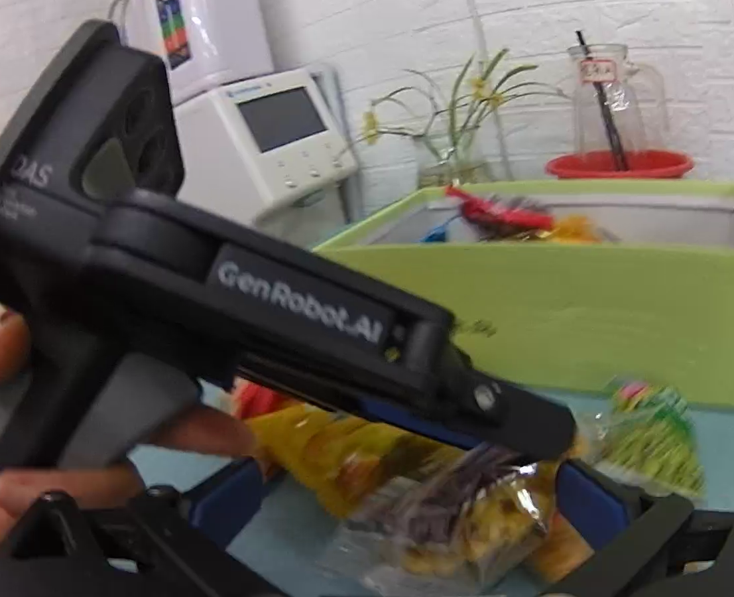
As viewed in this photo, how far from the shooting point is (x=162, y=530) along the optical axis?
7.0cm

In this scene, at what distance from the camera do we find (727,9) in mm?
428

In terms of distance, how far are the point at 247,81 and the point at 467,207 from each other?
58.7 cm

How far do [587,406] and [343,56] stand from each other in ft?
2.566

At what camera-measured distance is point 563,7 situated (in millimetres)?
571

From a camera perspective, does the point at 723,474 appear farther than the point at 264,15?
No

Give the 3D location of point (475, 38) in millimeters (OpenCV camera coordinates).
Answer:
(155, -403, 674)

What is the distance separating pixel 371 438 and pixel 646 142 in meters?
0.530

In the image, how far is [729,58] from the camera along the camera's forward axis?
0.458 m

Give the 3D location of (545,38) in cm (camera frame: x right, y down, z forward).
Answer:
(24.4, -37.9, 60.9)

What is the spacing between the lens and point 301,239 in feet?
2.902

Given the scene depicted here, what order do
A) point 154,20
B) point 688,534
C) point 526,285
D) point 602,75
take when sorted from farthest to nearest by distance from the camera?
point 154,20
point 602,75
point 526,285
point 688,534

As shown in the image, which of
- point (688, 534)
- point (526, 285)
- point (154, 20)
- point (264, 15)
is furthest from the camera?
point (264, 15)

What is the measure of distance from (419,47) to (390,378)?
0.777 metres

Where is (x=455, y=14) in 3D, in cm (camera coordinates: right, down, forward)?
(12.5, -44.5, 67.4)

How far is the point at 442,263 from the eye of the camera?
27.9cm

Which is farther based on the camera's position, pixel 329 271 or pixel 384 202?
pixel 384 202

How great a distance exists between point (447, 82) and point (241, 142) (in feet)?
1.103

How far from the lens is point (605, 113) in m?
0.539

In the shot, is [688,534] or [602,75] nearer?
[688,534]

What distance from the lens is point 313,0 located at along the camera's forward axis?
0.808 metres

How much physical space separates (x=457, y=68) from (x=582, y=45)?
237mm

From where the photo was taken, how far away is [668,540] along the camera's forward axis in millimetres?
64
